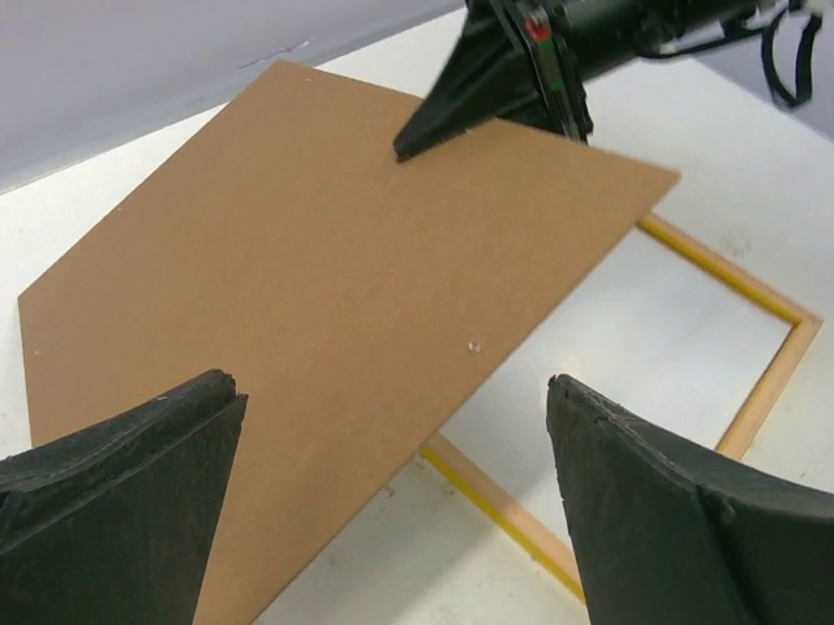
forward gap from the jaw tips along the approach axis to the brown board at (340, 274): 104 millimetres
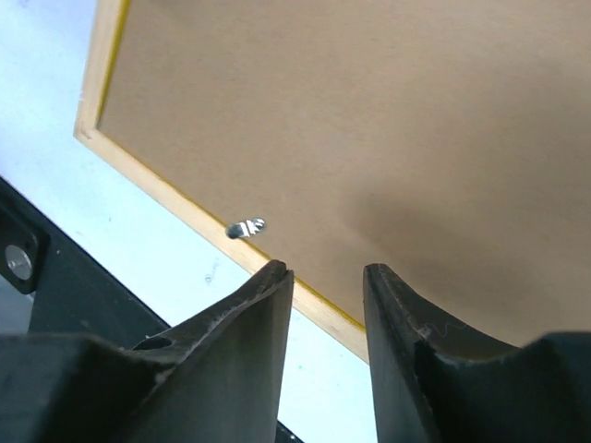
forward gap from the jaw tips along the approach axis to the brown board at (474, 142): 47 millimetres
